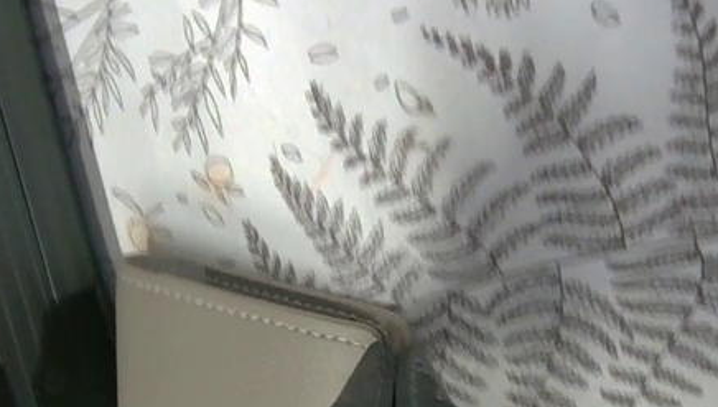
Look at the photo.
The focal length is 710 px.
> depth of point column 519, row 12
13.0 cm
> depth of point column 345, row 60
15.0 cm
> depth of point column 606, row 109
12.4 cm
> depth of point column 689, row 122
11.7 cm
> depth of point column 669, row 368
12.4 cm
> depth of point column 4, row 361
16.4 cm
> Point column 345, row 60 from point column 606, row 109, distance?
5.4 cm
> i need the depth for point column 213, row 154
17.2 cm
